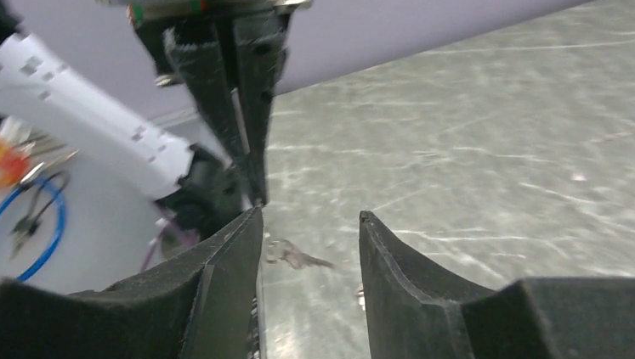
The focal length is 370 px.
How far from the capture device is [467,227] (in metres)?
0.465

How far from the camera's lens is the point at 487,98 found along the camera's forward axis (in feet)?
1.877

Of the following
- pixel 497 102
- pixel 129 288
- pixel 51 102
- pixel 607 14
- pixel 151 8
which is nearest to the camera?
pixel 129 288

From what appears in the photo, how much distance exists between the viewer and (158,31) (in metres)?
0.155

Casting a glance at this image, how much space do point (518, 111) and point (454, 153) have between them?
0.397 feet

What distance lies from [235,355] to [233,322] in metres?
0.011

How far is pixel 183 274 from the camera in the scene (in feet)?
0.270

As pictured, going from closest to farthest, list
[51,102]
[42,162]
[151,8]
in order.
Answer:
[151,8]
[51,102]
[42,162]

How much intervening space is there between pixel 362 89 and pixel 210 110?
499 mm

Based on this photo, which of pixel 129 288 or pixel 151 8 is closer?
pixel 129 288

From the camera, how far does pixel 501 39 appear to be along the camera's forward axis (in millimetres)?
636

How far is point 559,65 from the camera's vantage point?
572 millimetres

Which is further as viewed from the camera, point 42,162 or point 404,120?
point 42,162

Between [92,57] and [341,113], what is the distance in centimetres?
43.1

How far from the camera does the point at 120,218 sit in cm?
61.7

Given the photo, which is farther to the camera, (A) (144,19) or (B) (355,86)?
(B) (355,86)

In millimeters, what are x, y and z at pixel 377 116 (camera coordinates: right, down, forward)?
(100, -104, 608)

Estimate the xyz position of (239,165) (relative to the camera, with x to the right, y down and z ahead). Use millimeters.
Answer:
(-46, -8, 217)

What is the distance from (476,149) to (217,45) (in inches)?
18.08

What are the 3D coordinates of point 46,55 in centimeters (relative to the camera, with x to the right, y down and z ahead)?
(-24.5, -11.2, 33.1)

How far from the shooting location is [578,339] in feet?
0.099

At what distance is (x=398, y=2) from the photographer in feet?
2.039

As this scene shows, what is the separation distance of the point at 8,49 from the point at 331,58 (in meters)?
0.493
